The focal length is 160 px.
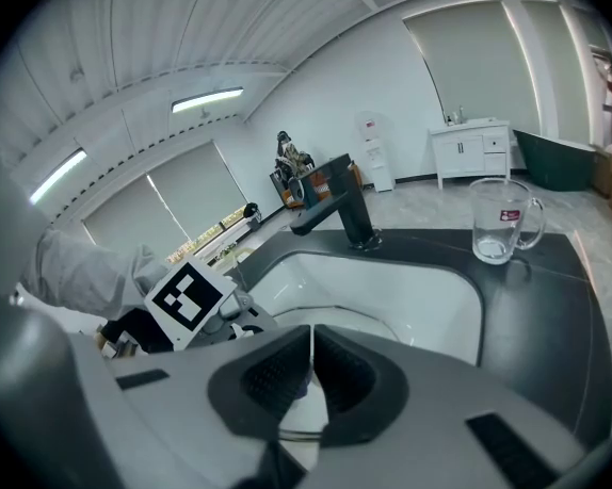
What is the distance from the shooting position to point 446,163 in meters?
1.485

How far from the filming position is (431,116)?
153.3 cm

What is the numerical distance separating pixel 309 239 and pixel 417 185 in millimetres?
2547

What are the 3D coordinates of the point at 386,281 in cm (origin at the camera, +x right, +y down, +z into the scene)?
(14.7, 6.8, 27.1)

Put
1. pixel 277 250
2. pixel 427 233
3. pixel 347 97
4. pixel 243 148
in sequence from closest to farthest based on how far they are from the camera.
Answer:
pixel 427 233
pixel 277 250
pixel 347 97
pixel 243 148

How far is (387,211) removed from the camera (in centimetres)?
190.0

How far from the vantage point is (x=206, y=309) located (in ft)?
0.478

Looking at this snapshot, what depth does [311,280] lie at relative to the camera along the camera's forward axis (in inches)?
17.20

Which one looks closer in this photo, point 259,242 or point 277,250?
point 277,250

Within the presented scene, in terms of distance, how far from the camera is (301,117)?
8.967ft

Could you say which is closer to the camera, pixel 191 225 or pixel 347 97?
pixel 347 97

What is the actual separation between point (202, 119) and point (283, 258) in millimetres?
4128

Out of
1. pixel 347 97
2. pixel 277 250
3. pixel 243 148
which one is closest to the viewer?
pixel 277 250

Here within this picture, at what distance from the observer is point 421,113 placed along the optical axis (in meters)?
1.587

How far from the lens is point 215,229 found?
360.4 cm

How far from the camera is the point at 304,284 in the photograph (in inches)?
17.71

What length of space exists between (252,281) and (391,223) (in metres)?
1.700

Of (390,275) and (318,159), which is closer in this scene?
(390,275)

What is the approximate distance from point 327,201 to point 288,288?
295 millimetres

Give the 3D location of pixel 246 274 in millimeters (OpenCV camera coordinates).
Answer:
(-179, 90, 466)

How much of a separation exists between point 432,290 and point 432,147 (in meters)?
2.759

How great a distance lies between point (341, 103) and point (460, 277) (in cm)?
316.1

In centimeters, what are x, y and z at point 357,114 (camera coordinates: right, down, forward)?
(75.6, -195.4, 195.8)
